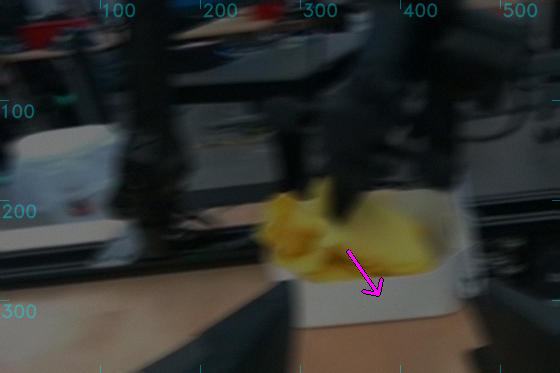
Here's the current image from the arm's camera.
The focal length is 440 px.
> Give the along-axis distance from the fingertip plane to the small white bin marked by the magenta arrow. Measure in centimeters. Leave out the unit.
27.8
